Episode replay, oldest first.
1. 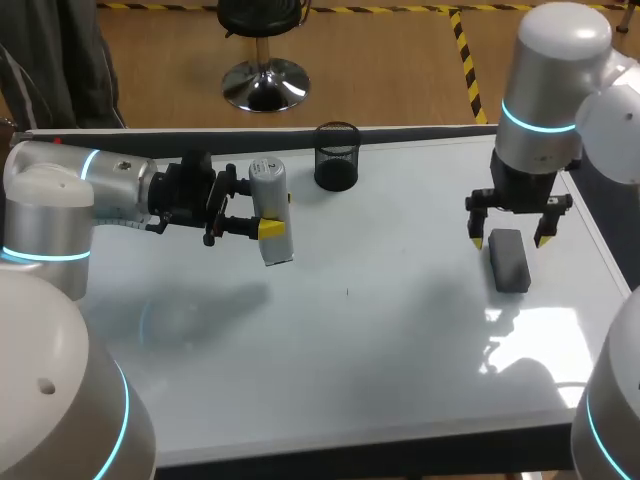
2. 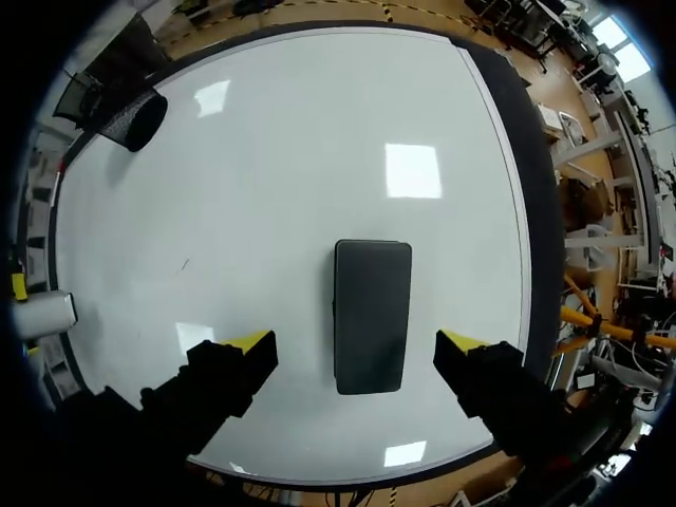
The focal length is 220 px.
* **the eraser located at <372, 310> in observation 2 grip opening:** 4.7 cm
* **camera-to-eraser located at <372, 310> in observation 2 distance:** 13.4 cm
